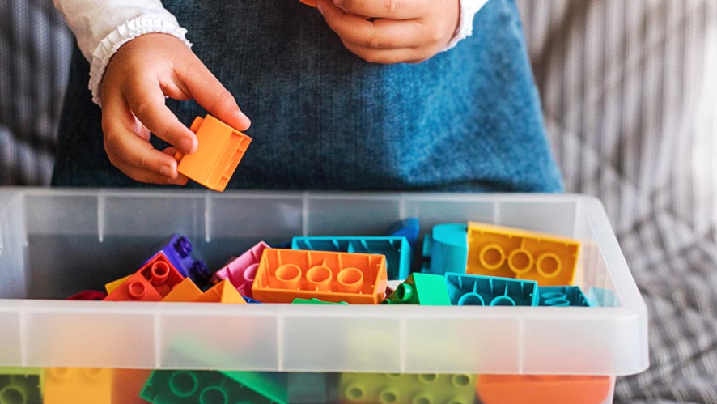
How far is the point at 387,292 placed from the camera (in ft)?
1.79

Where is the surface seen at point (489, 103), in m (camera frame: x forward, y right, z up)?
(0.67, 0.09, 0.07)

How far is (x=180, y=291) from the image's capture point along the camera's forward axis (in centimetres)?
52

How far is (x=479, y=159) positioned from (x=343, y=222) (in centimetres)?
10

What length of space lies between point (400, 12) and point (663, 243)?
462mm

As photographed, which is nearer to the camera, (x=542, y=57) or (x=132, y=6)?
(x=132, y=6)

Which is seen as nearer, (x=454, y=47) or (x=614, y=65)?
(x=454, y=47)

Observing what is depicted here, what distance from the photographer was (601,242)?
0.57 m

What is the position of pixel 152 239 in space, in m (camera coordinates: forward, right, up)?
(0.63, -0.13, -0.02)

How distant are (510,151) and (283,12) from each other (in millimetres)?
183

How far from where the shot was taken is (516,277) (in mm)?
590

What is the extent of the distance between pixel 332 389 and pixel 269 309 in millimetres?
53

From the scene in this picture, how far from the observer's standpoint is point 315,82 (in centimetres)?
60

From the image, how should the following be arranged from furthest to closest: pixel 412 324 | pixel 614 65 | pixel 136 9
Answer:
pixel 614 65 > pixel 136 9 > pixel 412 324

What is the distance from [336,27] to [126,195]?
182mm

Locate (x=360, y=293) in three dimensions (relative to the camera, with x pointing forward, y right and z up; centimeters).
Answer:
(52, 0, -5)

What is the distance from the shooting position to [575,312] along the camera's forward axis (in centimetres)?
46

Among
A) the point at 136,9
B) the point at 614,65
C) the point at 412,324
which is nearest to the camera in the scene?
the point at 412,324

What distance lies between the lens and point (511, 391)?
0.48 m

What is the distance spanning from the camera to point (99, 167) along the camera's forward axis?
64cm

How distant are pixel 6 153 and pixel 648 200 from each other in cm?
58

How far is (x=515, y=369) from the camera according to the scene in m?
0.46

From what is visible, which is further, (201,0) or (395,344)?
(201,0)
